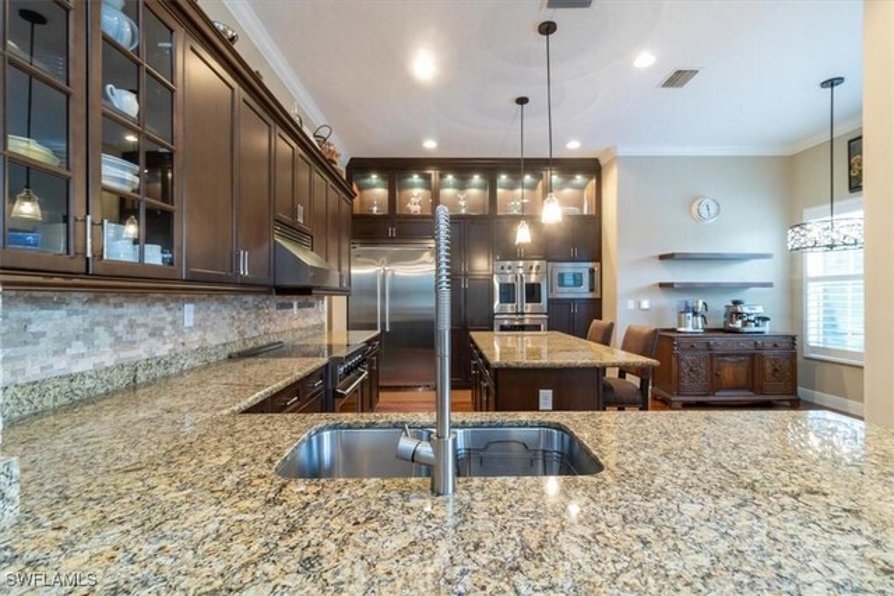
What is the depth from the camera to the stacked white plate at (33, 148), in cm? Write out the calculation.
Edge pixels: (7, 141), (60, 159)
Actual span across the view ≈ 13.7 cm
Span in pixels = √((60 − 7)² + (159 − 141)²) = 56 px
Focal length ≈ 390 px
Depth = focal length × actual span ÷ span in pixels = 390 × 13.7 ÷ 56 = 95.4 cm
